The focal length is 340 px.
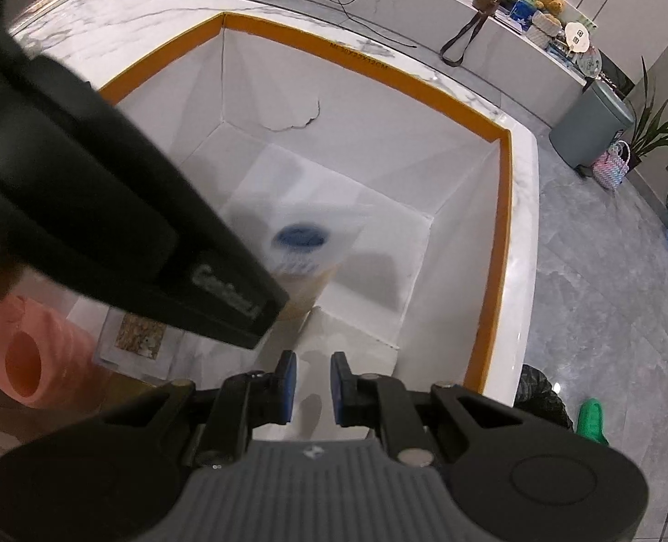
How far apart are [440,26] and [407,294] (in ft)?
4.931

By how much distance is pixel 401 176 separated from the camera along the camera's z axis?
26.0 centimetres

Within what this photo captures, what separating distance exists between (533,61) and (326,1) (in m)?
0.981

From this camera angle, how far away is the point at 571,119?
1.112 meters

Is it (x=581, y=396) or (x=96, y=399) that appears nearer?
(x=96, y=399)

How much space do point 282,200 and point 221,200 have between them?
4.6 cm

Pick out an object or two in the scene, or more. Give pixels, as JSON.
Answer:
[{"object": "pink ribbed roll", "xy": [28, 364]}, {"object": "clear packet", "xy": [138, 337]}]

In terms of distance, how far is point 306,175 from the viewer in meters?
0.273

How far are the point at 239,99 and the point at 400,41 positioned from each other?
140.5 centimetres

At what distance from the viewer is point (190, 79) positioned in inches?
7.60

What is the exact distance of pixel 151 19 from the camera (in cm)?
35.1

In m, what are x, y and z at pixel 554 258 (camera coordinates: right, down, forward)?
(0.688, -0.042, 0.912)

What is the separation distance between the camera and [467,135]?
205mm

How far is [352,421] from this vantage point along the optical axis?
0.298 feet

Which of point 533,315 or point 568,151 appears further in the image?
point 568,151

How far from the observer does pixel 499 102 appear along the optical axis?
1.249 meters

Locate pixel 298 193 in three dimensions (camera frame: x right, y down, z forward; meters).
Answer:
(-0.027, -0.060, 0.264)

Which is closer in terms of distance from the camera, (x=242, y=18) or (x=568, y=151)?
(x=242, y=18)
